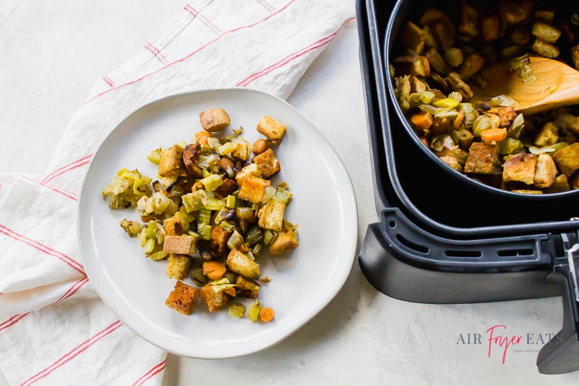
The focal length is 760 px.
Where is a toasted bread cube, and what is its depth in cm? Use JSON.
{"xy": [482, 158], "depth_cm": 54.1}
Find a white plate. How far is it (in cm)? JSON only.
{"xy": [286, 271], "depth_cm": 59.5}
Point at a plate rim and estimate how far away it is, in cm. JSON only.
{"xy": [303, 320], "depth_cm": 57.5}
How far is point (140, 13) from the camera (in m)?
0.719
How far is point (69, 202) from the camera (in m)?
0.636
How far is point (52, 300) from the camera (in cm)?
61.2
